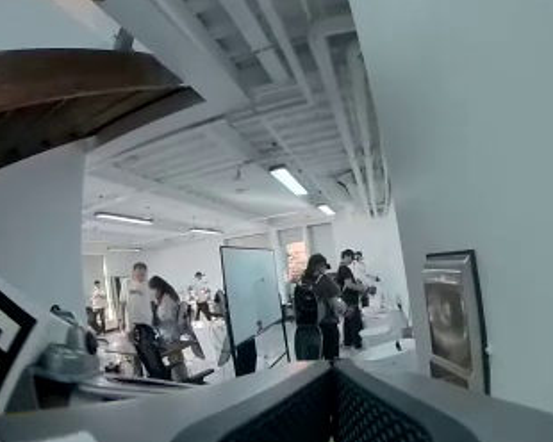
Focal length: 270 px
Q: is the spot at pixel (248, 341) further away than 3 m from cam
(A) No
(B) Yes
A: A
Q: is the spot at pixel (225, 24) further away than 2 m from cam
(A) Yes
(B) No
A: B
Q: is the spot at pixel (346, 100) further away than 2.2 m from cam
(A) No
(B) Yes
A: A
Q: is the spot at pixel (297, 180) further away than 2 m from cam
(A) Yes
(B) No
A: A
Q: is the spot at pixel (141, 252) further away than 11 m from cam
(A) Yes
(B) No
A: B
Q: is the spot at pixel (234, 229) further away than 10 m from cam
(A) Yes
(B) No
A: B
